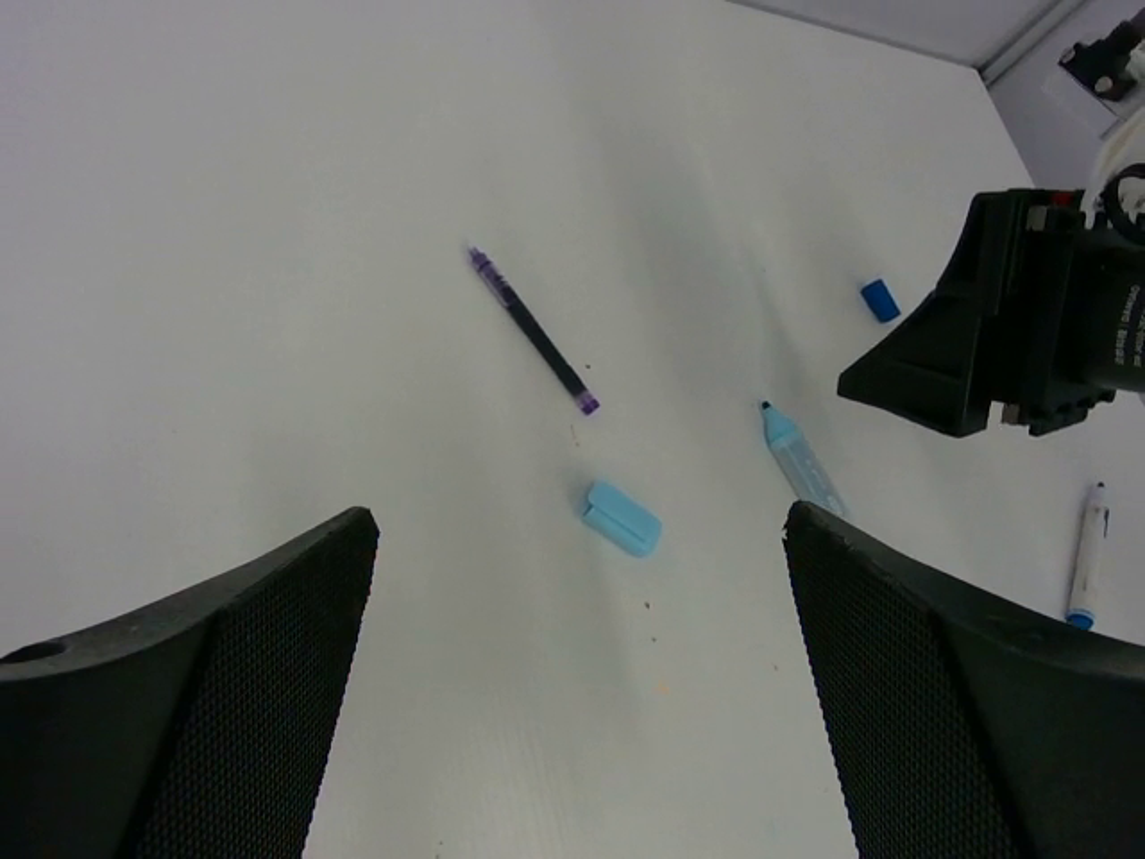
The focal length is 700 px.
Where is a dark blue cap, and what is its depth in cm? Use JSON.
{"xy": [877, 296], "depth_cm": 52.4}
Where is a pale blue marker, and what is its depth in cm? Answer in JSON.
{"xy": [784, 439], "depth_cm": 43.0}
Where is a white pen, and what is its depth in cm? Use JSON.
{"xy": [1095, 519], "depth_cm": 52.9}
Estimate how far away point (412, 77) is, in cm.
43.6
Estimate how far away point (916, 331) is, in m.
0.32
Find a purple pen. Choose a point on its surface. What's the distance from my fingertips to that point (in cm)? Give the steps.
Where the fingertips would meet: at (574, 520), depth ≈ 14.9 cm
Purple pen: at (483, 267), depth ≈ 39.7 cm
Ahead = object depth - fingertip depth = 39.7 - 14.9 = 24.8 cm
Right of the fingertips ≈ -5.4 cm
Down from the fingertips ≈ -11.2 cm
Total distance = sqrt(ahead^2 + right^2 + down^2) = sqrt(24.8^2 + (-5.4)^2 + (-11.2)^2) = 27.7 cm
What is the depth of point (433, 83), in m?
0.44
